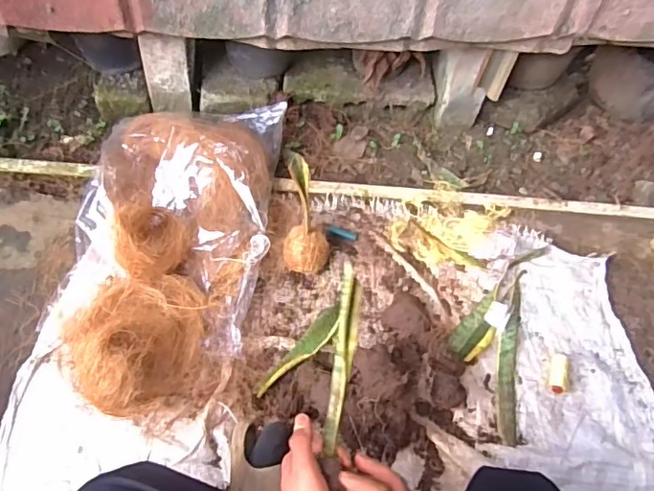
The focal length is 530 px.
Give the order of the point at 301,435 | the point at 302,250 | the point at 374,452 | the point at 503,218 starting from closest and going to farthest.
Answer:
the point at 301,435, the point at 374,452, the point at 302,250, the point at 503,218

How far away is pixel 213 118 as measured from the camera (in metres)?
0.97

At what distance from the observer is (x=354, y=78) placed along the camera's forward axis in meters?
1.06

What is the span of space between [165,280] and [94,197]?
0.622ft

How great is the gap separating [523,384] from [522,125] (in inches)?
20.13

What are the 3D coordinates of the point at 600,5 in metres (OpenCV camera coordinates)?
(0.374, -0.329, 0.762)

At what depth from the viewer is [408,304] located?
2.730 feet

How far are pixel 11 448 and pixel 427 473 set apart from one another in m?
0.56

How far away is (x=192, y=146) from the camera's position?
861 mm

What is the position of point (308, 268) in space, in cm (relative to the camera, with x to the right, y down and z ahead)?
(-2.9, 3.5, 83.3)

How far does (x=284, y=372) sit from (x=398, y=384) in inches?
6.52

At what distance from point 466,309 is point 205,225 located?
0.44 m

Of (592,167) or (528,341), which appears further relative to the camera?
(592,167)

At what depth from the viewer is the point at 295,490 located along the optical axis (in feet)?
1.59

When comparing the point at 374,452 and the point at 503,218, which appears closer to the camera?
the point at 374,452

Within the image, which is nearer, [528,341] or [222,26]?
[222,26]

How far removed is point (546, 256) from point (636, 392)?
0.25 m

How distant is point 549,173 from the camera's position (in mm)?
1039

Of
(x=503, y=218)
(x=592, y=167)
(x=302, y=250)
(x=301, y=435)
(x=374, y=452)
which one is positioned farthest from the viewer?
(x=592, y=167)

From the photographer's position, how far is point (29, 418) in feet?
2.32

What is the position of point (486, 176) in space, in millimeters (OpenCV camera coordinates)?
(299, -129, 1030)

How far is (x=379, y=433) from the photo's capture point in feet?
2.38

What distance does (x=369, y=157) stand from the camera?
1027 millimetres
